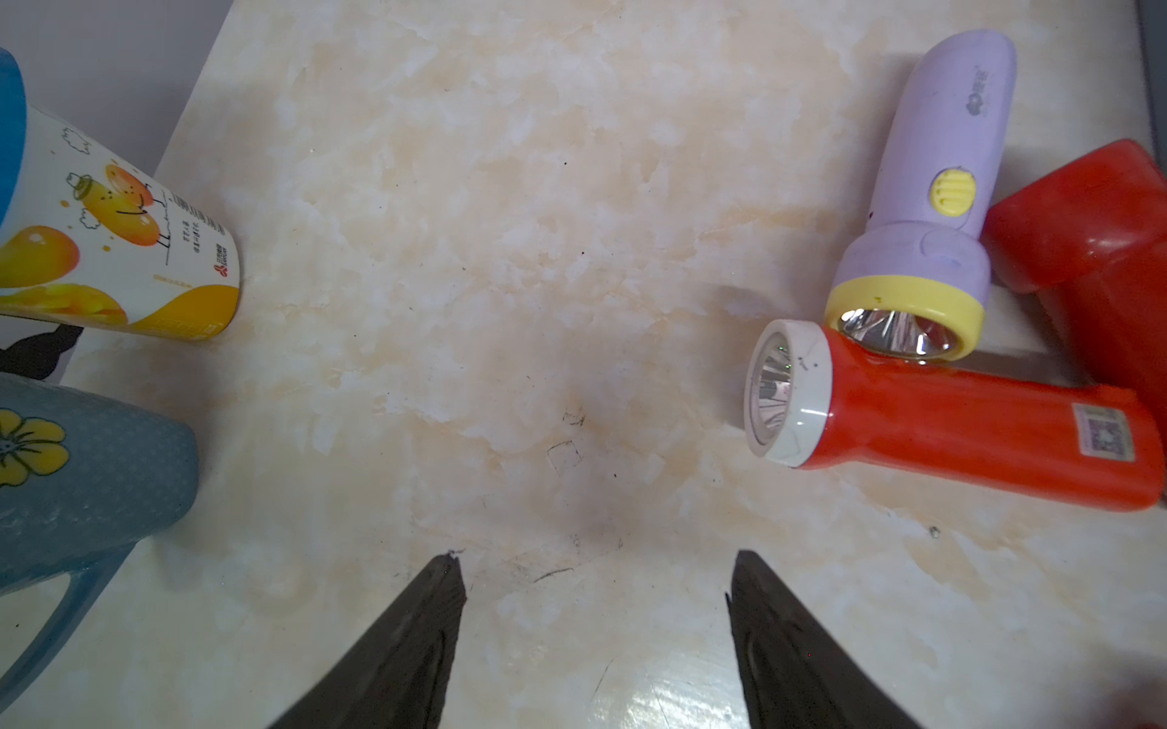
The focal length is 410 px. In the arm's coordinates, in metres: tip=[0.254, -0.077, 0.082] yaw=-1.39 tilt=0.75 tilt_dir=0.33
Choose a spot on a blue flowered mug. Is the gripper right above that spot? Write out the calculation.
Blue flowered mug: at (115, 505)
Where the gripper would land: (610, 536)
Gap right in the picture ≈ -0.191 m
Gap up in the picture ≈ 0.012 m
Picture right, in the arm's axes = (cos(yaw), sin(yaw)) = (cos(-1.39), sin(-1.39)) = (0.180, -0.984)
Picture up, in the arm's axes = (-sin(yaw), cos(yaw)) = (0.984, 0.180)
Move = gap right · picture right + gap up · picture up = -0.191 · (0.180, -0.984) + 0.012 · (0.984, 0.180) = (-0.023, 0.190) m
New position = tip + move = (0.254, -0.077) + (-0.023, 0.190) = (0.231, 0.113) m
Length of the move = √((-0.023)² + 0.190²) = 0.191 m
Lined up (within 0.02 m)? 0.191 ≥ 0.02, so no
